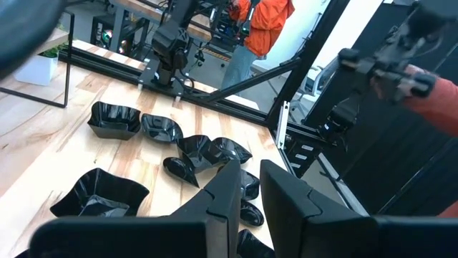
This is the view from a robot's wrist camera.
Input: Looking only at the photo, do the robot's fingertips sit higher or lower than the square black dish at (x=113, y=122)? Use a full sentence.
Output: The robot's fingertips are lower in the photo.
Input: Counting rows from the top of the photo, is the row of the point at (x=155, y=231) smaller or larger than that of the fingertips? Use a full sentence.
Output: The row number is larger for the point at (x=155, y=231).
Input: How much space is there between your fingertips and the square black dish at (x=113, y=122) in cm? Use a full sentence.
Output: The square black dish at (x=113, y=122) sits 44.7 centimeters from the gripper's fingertips.
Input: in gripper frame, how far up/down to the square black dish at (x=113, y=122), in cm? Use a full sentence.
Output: The up/down offset of the square black dish at (x=113, y=122) from the tool axis, in the tool frame, is 8.9 centimeters down.
